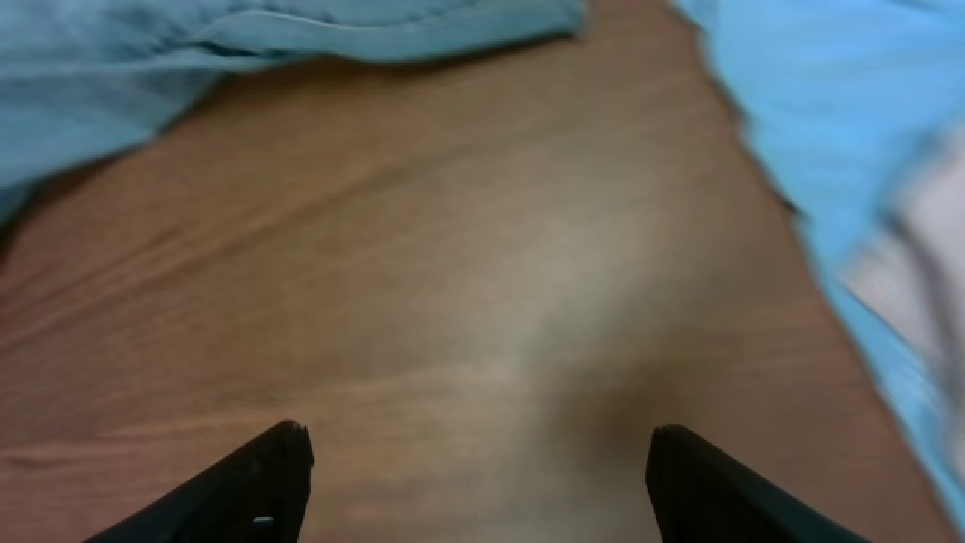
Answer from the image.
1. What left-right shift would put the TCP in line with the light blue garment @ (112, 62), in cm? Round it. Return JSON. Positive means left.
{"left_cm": 23}
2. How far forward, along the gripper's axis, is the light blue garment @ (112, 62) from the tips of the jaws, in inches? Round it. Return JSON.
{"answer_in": 10}
